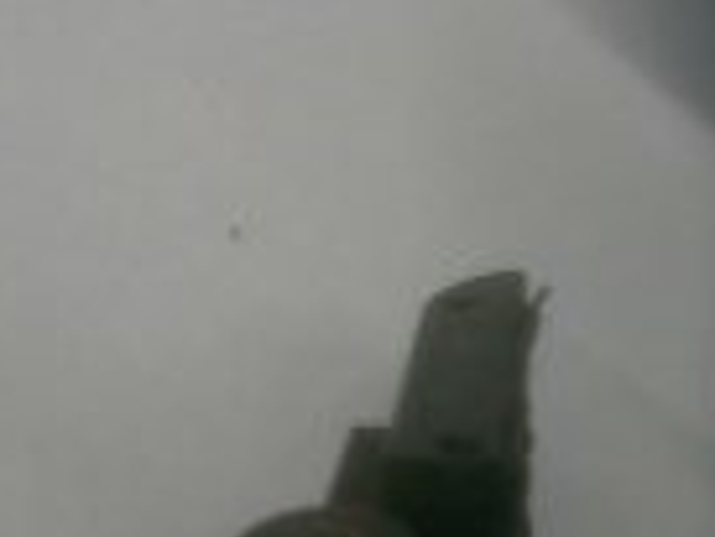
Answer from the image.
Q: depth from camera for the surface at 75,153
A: 15.2 cm
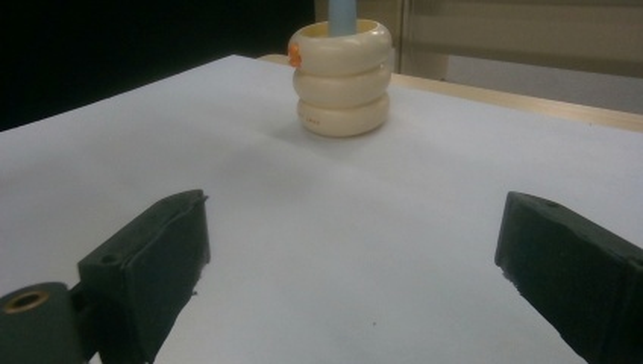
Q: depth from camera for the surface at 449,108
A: 37.9 cm
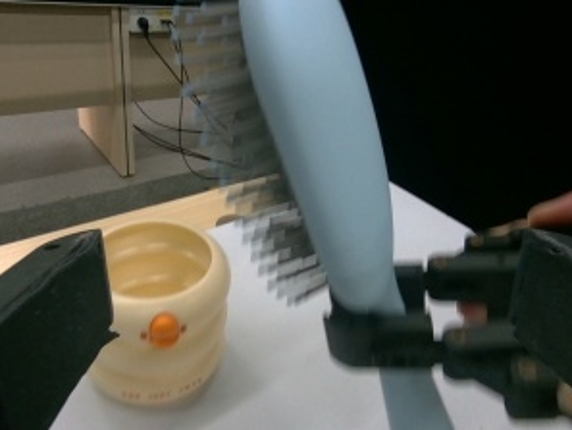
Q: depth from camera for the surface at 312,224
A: 13.3 cm
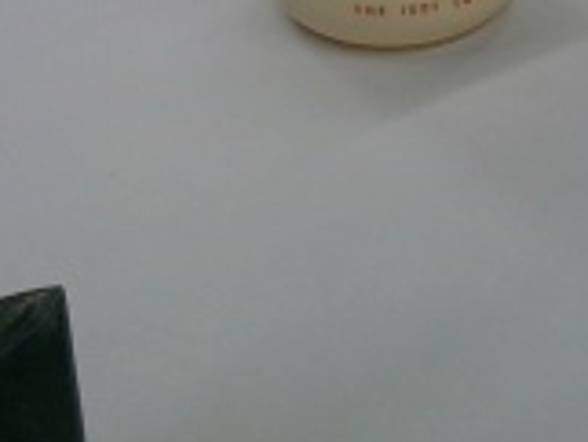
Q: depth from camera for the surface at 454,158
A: 25.9 cm
